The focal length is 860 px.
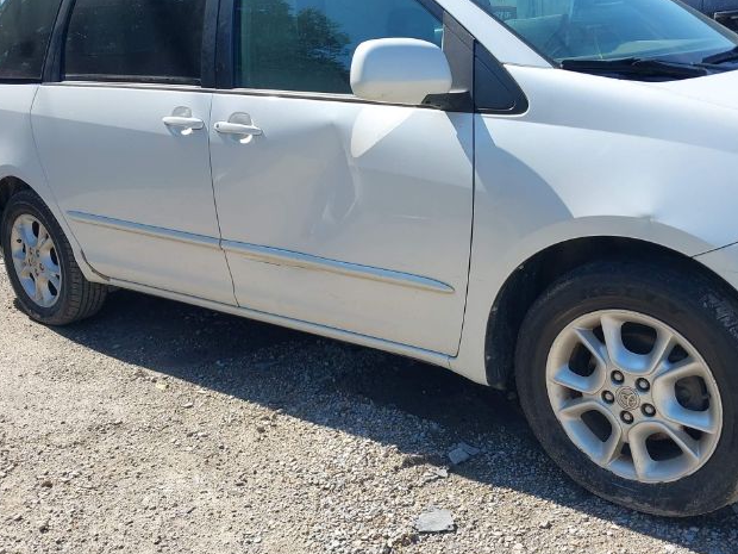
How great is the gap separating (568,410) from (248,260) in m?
1.37

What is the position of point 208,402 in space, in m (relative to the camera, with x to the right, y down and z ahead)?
(-0.66, 0.51, 3.57)

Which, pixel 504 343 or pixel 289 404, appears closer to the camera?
pixel 504 343

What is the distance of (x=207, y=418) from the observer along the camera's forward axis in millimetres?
3435

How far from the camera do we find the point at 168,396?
3.66 metres

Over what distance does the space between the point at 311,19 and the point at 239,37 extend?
0.33m

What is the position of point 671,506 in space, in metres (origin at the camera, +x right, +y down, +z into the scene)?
(0.89, 0.67, 2.51)

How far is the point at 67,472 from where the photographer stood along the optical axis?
3.13 metres

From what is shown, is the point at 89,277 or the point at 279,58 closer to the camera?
the point at 279,58

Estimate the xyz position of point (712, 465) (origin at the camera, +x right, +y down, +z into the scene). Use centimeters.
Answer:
(96, 53, 241)

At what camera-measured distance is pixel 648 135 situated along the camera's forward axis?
2339mm

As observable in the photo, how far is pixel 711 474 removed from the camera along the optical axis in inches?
95.0

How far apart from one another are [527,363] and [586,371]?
18 cm

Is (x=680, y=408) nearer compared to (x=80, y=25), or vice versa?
(x=680, y=408)

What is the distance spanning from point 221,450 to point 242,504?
0.38 m

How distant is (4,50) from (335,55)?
2245 mm

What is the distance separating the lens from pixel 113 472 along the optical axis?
3.10 meters

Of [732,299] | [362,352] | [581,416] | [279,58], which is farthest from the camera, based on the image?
[362,352]

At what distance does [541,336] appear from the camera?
2.64 metres

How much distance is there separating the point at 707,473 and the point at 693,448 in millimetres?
76

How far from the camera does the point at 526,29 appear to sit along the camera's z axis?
276 cm

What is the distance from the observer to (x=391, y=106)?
283 cm

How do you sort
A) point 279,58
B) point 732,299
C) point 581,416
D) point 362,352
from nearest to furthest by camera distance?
point 732,299 → point 581,416 → point 279,58 → point 362,352
